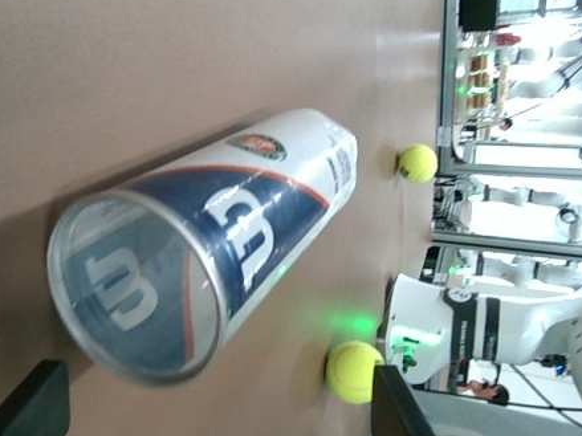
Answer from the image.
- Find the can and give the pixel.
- (210, 252)
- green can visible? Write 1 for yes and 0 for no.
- 0
